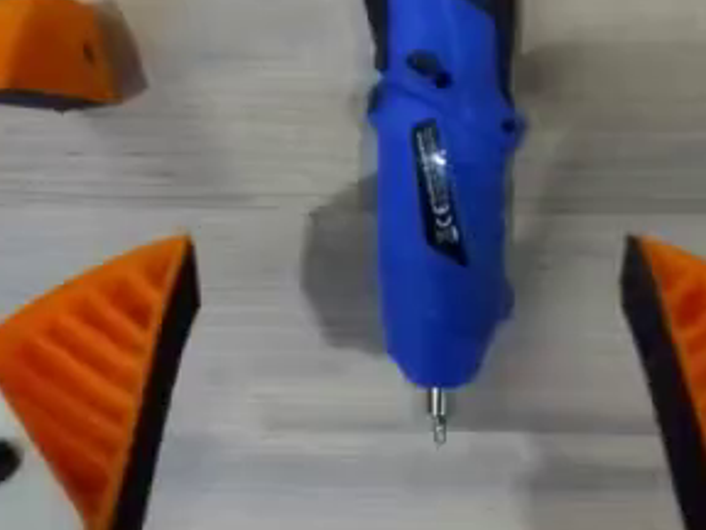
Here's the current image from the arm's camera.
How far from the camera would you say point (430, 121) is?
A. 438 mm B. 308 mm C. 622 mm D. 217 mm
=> B.
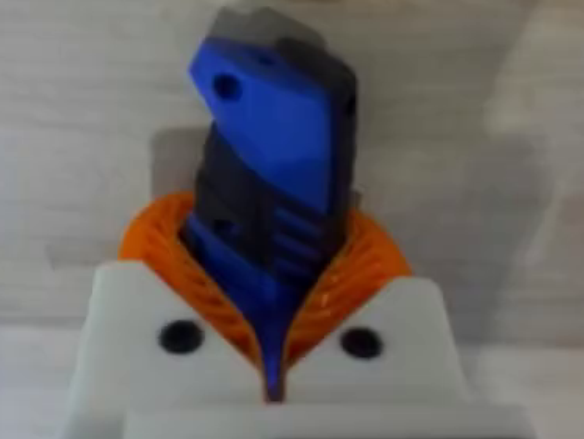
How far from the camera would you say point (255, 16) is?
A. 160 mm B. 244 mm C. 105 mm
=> A.
